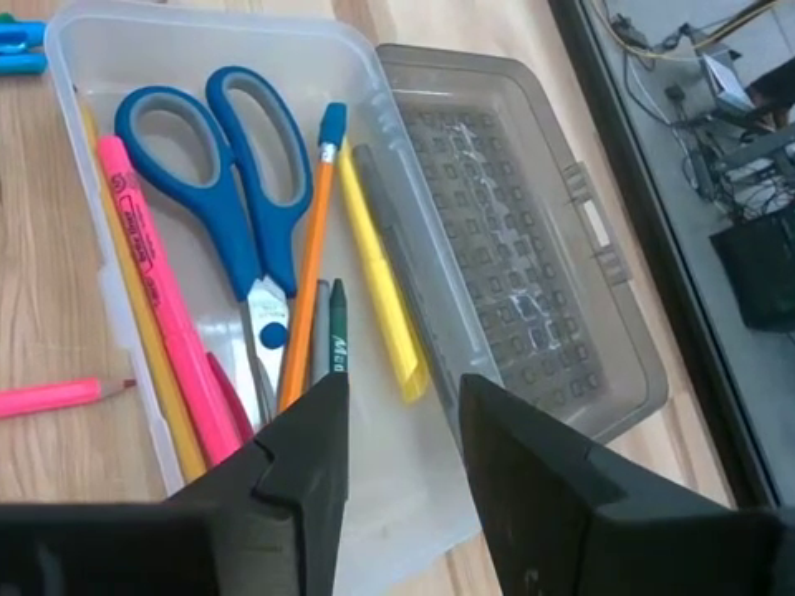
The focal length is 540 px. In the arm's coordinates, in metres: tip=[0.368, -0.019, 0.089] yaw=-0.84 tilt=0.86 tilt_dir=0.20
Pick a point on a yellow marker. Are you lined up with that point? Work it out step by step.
Yellow marker: at (398, 333)
Going straight down, the gripper lands at: (233, 441)
Error right in the image ~ 0.063 m
Error up in the image ~ 0.047 m
Image right, in the arm's axes = (cos(yaw), sin(yaw)) = (cos(-0.84), sin(-0.84)) = (0.667, -0.745)
Image up, in the arm's axes = (-sin(yaw), cos(yaw)) = (0.745, 0.667)
Move = error right * image right + error up * image up = 0.063 * (0.667, -0.745) + 0.047 * (0.745, 0.667) = (0.077, -0.016) m
New position = tip + move = (0.368, -0.019) + (0.077, -0.016) = (0.445, -0.035) m
Distance to move = sqrt(0.077**2 + (-0.016)**2) = 0.079 m
Lined up (within 0.02 m)? 0.079 >= 0.02, so no
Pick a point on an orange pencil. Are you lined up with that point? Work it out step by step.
Orange pencil: at (332, 126)
Going straight down, the gripper lands at: (233, 441)
Error right in the image ~ 0.028 m
Error up in the image ~ 0.137 m
Image right, in the arm's axes = (cos(yaw), sin(yaw)) = (cos(-0.84), sin(-0.84)) = (0.667, -0.745)
Image up, in the arm's axes = (-sin(yaw), cos(yaw)) = (0.745, 0.667)
Move = error right * image right + error up * image up = 0.028 * (0.667, -0.745) + 0.137 * (0.745, 0.667) = (0.121, 0.071) m
New position = tip + move = (0.368, -0.019) + (0.121, 0.071) = (0.489, 0.052) m
Distance to move = sqrt(0.121**2 + 0.071**2) = 0.140 m
Lined up (within 0.02 m)? 0.140 >= 0.02, so no
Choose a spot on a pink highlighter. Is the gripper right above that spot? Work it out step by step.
Pink highlighter: at (207, 406)
Going straight down, the gripper lands at: (233, 441)
Error right in the image ~ -0.014 m
Error up in the image ~ 0.010 m
Image right, in the arm's axes = (cos(yaw), sin(yaw)) = (cos(-0.84), sin(-0.84)) = (0.667, -0.745)
Image up, in the arm's axes = (-sin(yaw), cos(yaw)) = (0.745, 0.667)
Move = error right * image right + error up * image up = -0.014 * (0.667, -0.745) + 0.010 * (0.745, 0.667) = (-0.002, 0.017) m
New position = tip + move = (0.368, -0.019) + (-0.002, 0.017) = (0.366, -0.002) m
Distance to move = sqrt((-0.002)**2 + 0.017**2) = 0.017 m
Lined up (within 0.02 m)? 0.017 < 0.02, so yes
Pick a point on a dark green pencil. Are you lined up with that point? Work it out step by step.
Dark green pencil: at (340, 325)
Going straight down, the gripper lands at: (233, 441)
Error right in the image ~ 0.038 m
Error up in the image ~ 0.048 m
Image right, in the arm's axes = (cos(yaw), sin(yaw)) = (cos(-0.84), sin(-0.84)) = (0.667, -0.745)
Image up, in the arm's axes = (-sin(yaw), cos(yaw)) = (0.745, 0.667)
Move = error right * image right + error up * image up = 0.038 * (0.667, -0.745) + 0.048 * (0.745, 0.667) = (0.061, 0.004) m
New position = tip + move = (0.368, -0.019) + (0.061, 0.004) = (0.429, -0.015) m
Distance to move = sqrt(0.061**2 + 0.004**2) = 0.061 m
Lined up (within 0.02 m)? 0.061 >= 0.02, so no
